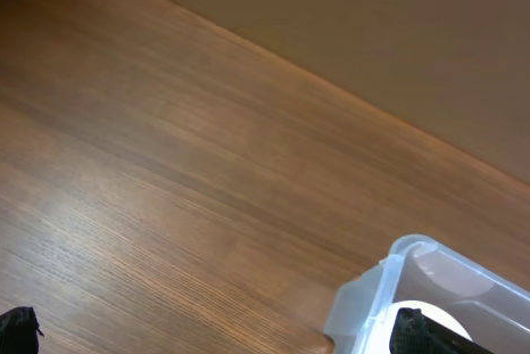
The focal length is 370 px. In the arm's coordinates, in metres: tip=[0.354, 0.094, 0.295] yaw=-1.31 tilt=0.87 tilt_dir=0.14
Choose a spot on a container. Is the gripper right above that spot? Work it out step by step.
Container: at (510, 321)
Where the gripper would land: (171, 347)
Gap right in the picture ≈ 0.301 m
Gap up in the picture ≈ 0.023 m
Picture right, in the arm's axes = (cos(yaw), sin(yaw)) = (cos(-1.31), sin(-1.31)) = (0.258, -0.966)
Picture up, in the arm's axes = (-sin(yaw), cos(yaw)) = (0.966, 0.258)
Move = gap right * picture right + gap up * picture up = 0.301 * (0.258, -0.966) + 0.023 * (0.966, 0.258) = (0.100, -0.285) m
Target = tip + move = (0.354, 0.094) + (0.100, -0.285) = (0.454, -0.191) m
Length of the move = sqrt(0.100^2 + (-0.285)^2) = 0.302 m
Lined up (within 0.02 m)? 0.302 >= 0.02, so no
